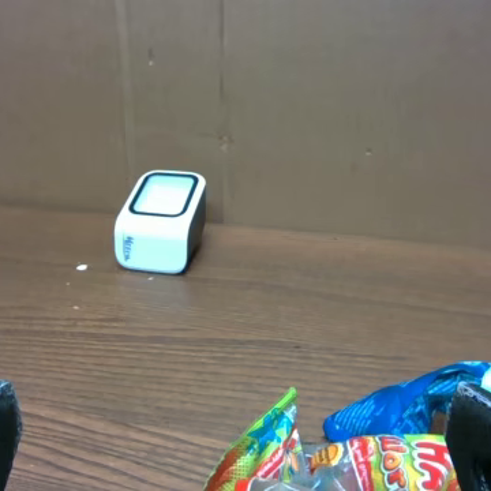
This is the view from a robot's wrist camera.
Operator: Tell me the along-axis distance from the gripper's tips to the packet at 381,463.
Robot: 10.0 centimeters.
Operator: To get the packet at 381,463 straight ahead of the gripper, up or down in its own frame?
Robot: Down.
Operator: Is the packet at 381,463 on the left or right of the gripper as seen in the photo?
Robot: Right.
